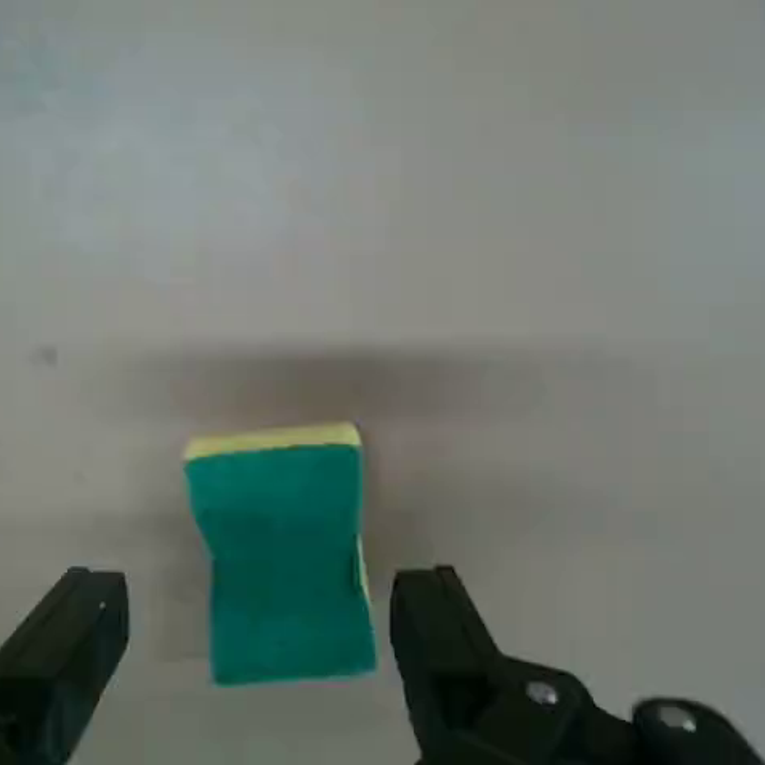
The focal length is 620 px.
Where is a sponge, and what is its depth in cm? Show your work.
Pixel: (275, 493)
Opposite edges: (270, 431), (290, 679)
Size in the image = sqrt((290 - 270)^2 + (679 - 431)^2) = 249 px
True size ≈ 10.0 cm
Depth = focal length * true size / size in the image = 620 * 10.0 / 249 = 24.9 cm
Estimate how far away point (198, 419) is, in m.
0.258
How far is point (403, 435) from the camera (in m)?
0.262
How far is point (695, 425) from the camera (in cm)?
26.7
